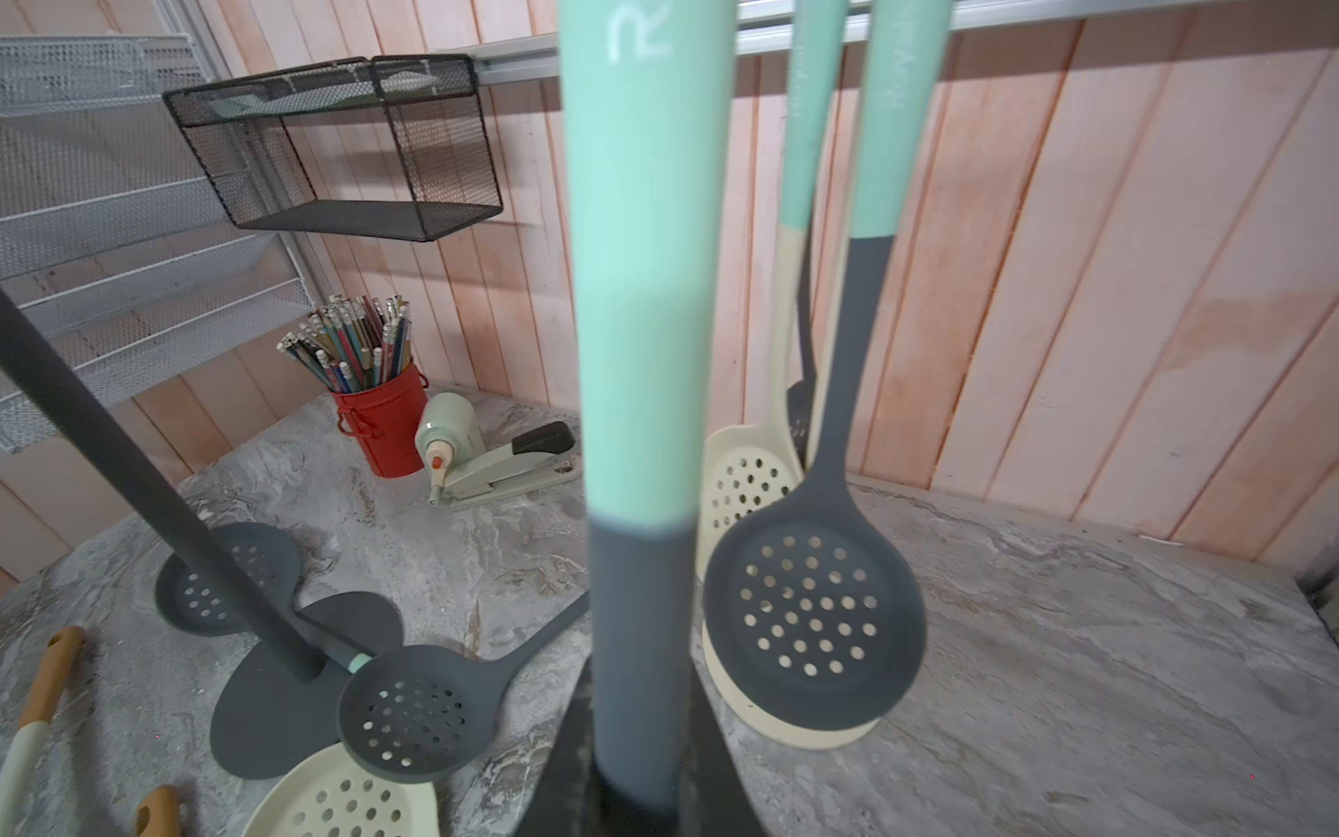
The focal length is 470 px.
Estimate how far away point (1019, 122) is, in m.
0.33
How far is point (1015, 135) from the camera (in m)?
0.34
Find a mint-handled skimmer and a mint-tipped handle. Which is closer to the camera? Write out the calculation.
Mint-handled skimmer: pixel (811, 594), depth ≈ 24.6 cm
Mint-tipped handle: pixel (923, 39), depth ≈ 13.4 cm
Compare the depths: 13.4 < 24.6
Closer to the camera: mint-tipped handle
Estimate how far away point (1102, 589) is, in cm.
37.4
